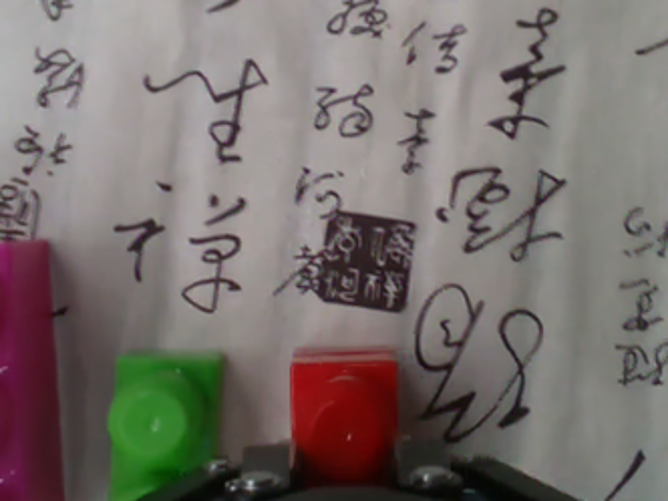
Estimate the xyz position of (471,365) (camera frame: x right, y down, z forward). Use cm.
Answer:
(4.6, 3.8, 30.2)

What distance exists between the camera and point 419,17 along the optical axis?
29.8 centimetres

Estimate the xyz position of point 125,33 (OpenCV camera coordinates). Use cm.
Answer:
(-6.8, -7.1, 29.5)

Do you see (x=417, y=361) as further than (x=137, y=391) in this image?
Yes

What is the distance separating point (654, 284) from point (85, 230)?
189 millimetres

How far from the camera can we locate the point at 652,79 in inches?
11.83

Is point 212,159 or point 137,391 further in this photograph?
point 212,159

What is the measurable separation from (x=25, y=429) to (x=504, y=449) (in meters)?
0.150

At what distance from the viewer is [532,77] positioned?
0.300 metres

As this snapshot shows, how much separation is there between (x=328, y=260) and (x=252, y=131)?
0.162 feet

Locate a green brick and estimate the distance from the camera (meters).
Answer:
(163,425), 0.262 meters

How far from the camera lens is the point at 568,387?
0.303m

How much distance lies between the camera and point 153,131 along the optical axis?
29.7 centimetres

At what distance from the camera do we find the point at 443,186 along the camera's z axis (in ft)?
0.985

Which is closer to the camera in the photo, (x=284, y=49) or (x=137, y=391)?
(x=137, y=391)

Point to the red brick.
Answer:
(345, 411)

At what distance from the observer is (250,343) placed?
0.983 feet

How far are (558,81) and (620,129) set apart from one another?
2.7 centimetres

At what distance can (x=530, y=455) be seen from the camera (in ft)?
0.996
